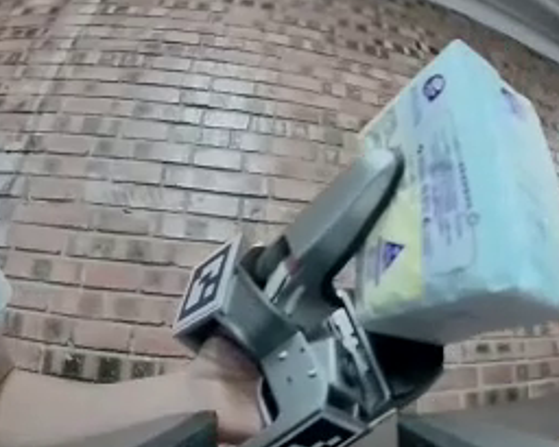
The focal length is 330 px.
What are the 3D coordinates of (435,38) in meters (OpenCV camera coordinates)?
(0.580, -0.717, 1.107)

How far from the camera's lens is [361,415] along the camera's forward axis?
0.146 metres

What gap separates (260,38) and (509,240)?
96.5cm

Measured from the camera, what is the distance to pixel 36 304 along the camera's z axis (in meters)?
0.514

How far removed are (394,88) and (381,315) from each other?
944mm

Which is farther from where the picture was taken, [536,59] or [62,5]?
[536,59]

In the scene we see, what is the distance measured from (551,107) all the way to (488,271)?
5.318 feet

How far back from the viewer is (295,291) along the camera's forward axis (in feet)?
0.564

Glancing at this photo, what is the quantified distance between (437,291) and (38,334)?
643mm

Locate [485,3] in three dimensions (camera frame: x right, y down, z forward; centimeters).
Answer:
(105.9, -119.1, 140.6)

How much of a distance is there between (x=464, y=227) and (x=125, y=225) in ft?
2.014

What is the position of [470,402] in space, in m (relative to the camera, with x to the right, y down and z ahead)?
(0.421, 0.389, 0.596)

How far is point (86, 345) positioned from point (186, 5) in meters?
0.946

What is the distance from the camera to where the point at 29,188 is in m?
0.595

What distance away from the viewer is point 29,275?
0.531 m

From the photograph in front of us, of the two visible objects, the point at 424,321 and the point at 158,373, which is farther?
the point at 158,373

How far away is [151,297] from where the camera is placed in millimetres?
563

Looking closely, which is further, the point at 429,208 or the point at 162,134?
the point at 162,134

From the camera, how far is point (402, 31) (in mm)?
1066

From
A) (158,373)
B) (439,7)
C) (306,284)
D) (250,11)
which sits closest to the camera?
(306,284)

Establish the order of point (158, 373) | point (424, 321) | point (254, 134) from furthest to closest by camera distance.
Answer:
point (254, 134) > point (158, 373) > point (424, 321)

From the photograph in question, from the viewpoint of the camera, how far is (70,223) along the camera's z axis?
585 millimetres

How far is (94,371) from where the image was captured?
49.2 centimetres
